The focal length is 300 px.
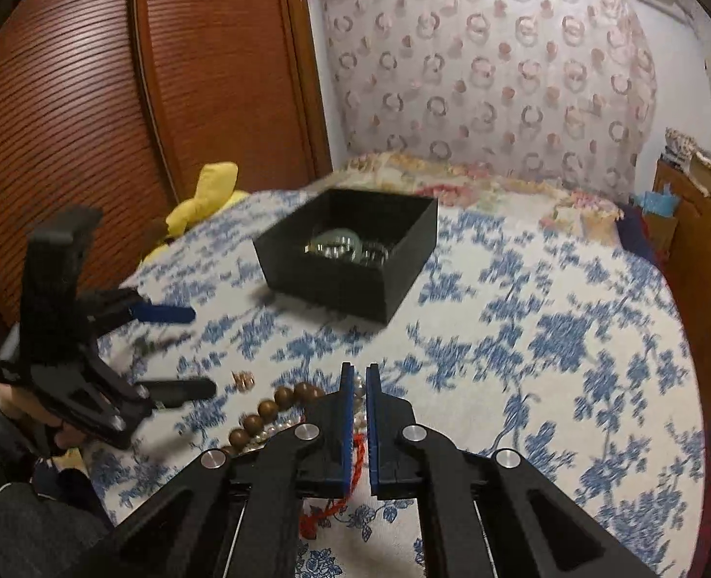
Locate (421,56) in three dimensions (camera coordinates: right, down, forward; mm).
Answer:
(433, -1566, 1531)

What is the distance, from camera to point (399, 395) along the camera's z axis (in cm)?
18.3

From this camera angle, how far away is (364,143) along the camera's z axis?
215.7cm

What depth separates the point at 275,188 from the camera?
1231 millimetres

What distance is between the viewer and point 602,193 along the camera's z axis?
1.439 meters

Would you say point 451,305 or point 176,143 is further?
point 176,143

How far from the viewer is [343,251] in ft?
0.939

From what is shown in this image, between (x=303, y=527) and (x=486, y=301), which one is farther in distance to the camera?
(x=486, y=301)

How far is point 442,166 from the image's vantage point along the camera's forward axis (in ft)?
4.408

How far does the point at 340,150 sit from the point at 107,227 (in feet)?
6.492

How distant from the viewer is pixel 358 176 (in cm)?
127.0

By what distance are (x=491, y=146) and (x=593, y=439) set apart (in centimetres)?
206.1

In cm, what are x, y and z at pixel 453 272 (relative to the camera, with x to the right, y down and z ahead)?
(9.2, -1.6, 27.4)

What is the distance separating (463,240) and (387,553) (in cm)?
30.1

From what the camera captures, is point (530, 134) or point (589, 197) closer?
point (589, 197)

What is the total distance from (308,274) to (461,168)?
133.9cm

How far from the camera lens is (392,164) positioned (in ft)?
4.402

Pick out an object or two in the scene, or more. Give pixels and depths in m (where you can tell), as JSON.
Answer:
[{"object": "yellow plush toy", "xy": [206, 195], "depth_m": 0.647}, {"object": "wooden slatted door", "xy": [118, 117]}]
